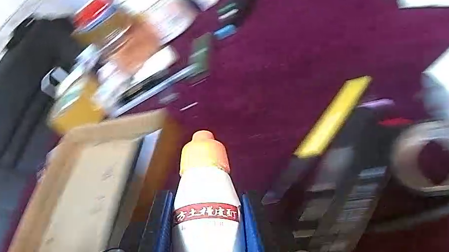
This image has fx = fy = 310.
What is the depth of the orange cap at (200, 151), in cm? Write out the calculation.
Physical size: about 1.8 cm
Endpoints: (182, 152), (225, 151)
Size in pixels = sqrt((225 - 182)^2 + (152 - 151)^2) = 43 px
Depth = focal length * physical size / size in pixels = 310 * 1.8 / 43 = 13.0 cm
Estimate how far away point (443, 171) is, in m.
0.161
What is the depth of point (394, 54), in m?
0.240
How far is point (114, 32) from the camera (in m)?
0.416
